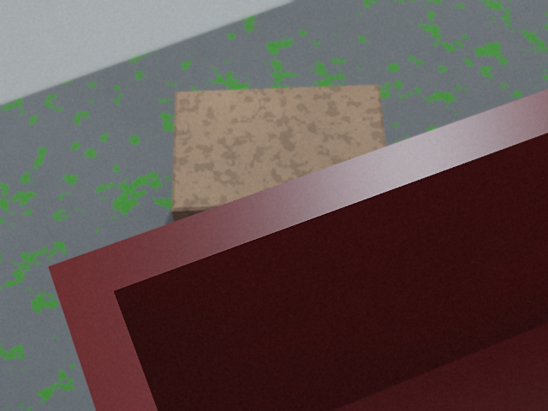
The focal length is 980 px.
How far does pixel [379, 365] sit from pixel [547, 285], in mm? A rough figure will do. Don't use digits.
fifty-four millimetres
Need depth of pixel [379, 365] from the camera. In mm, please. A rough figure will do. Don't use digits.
two hundred eighty-five millimetres
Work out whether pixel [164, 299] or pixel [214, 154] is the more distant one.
pixel [214, 154]
